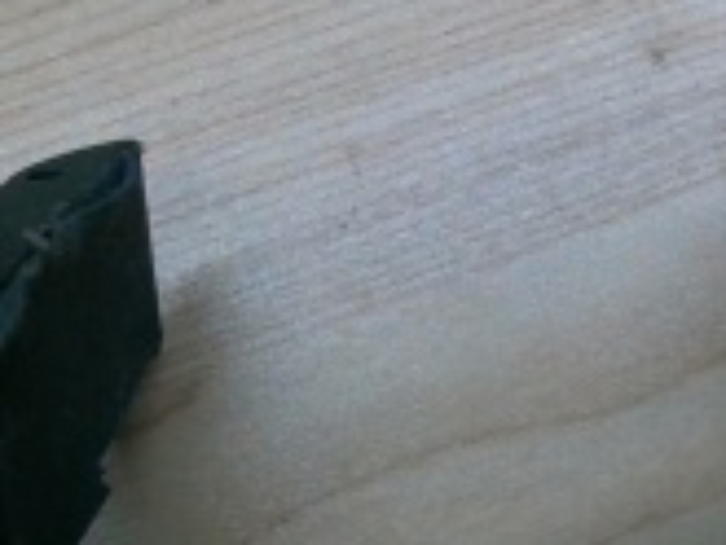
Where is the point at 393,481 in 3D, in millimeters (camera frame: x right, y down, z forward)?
(3, 21, 98)

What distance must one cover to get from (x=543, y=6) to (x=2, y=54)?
6.8 centimetres

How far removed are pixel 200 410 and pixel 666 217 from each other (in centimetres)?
5.6

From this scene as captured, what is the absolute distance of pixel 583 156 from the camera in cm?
11.1

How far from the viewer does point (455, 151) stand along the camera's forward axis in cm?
11.2

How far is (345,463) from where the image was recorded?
0.327 feet

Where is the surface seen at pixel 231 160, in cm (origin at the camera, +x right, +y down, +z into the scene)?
(-1.5, -1.3, 11.3)

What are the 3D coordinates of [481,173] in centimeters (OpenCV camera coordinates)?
(1.4, -1.2, 11.1)

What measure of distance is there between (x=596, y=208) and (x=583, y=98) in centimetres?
1.5

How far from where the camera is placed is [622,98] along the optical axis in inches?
4.47

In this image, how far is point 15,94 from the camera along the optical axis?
0.12m

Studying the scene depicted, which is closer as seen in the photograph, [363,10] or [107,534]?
[107,534]

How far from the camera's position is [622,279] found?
0.344 feet

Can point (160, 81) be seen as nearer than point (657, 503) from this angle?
No

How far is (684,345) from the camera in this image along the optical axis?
0.334ft

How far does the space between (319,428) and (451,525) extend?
1.7 centimetres

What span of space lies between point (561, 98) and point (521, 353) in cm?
3.3

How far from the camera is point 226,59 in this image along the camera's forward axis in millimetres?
119

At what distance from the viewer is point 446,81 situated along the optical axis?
0.12 metres

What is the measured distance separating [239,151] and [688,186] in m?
0.05
